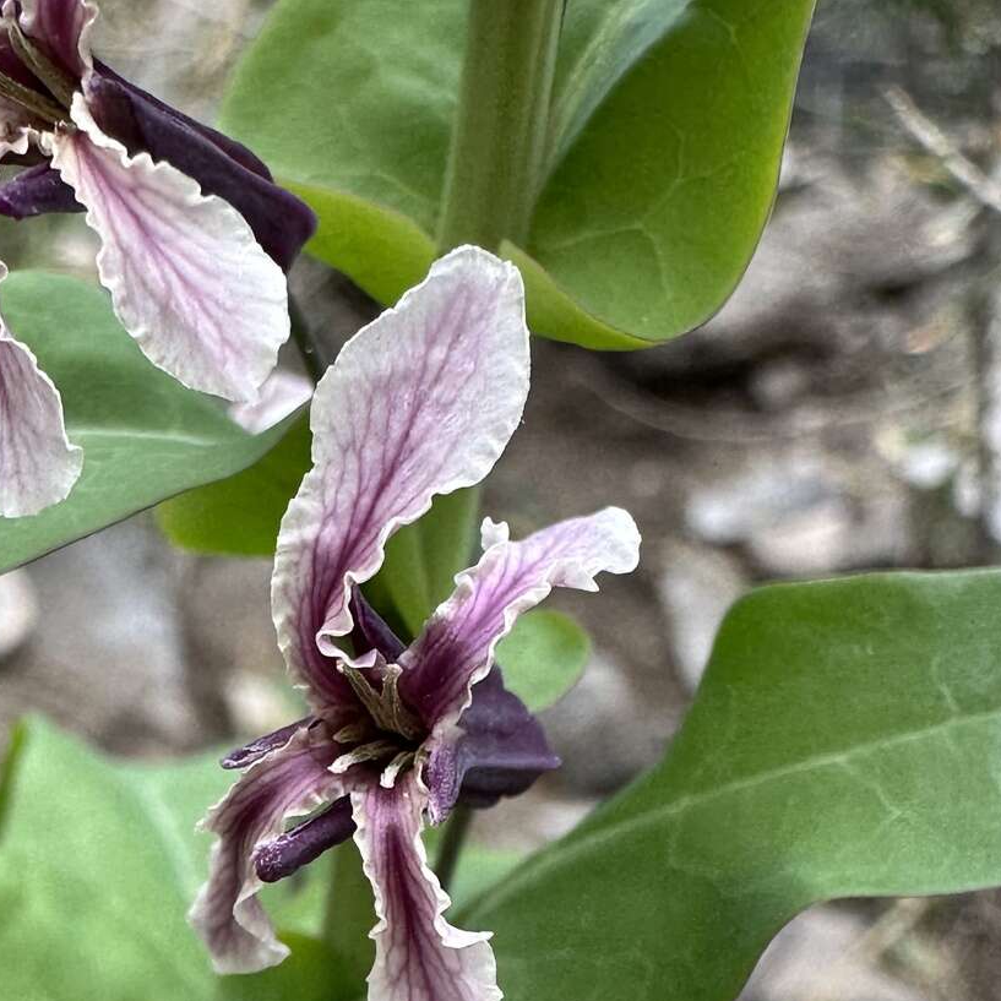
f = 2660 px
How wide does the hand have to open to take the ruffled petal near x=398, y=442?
Approximately 0.2 inches.

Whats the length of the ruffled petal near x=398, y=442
0.5 inches, roughly.

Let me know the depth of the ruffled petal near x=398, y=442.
Approximately 3.1 inches.

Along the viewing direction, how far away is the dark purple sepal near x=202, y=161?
3.3 inches, roughly.

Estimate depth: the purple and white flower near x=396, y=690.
That's 3.2 inches.

